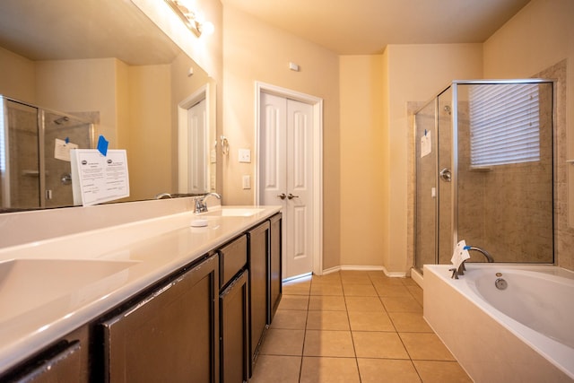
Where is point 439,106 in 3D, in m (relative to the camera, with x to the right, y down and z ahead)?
(1.45, -0.81, 2.53)

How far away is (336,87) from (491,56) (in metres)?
1.62

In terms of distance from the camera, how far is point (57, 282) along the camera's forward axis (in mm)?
619

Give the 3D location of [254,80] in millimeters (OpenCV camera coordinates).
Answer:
(-308, -1048, 2500)

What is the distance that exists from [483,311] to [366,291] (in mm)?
1378

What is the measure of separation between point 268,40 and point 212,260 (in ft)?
8.02

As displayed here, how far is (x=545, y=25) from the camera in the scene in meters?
2.09

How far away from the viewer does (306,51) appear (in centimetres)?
288

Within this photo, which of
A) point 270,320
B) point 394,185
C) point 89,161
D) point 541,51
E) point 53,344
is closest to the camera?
point 53,344

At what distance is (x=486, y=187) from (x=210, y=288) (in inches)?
109

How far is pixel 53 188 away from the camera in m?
0.84

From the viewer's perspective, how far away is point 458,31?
107 inches

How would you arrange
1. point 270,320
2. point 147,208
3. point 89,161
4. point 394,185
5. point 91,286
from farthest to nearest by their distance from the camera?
point 394,185
point 270,320
point 147,208
point 89,161
point 91,286

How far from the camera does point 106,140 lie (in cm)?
103

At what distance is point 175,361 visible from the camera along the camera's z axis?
62 centimetres

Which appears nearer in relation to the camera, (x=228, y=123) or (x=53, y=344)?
(x=53, y=344)

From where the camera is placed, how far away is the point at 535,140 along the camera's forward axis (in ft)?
7.05

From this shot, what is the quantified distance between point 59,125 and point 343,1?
2.39m

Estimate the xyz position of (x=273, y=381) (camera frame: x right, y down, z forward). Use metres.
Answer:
(-0.07, 1.00, 1.39)

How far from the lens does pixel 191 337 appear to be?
2.30 ft

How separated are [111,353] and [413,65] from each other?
3.50 metres

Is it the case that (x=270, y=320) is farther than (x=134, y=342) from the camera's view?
Yes

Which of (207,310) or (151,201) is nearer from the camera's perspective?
(207,310)
